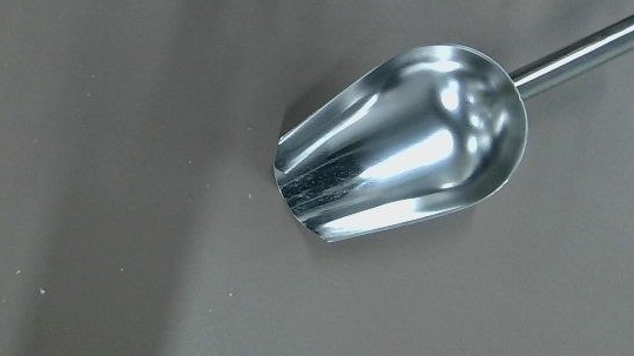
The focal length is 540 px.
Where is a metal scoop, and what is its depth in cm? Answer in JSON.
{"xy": [424, 138], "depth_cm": 32.8}
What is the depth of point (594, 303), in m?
0.350
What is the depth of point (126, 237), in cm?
34.7
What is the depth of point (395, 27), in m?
0.355
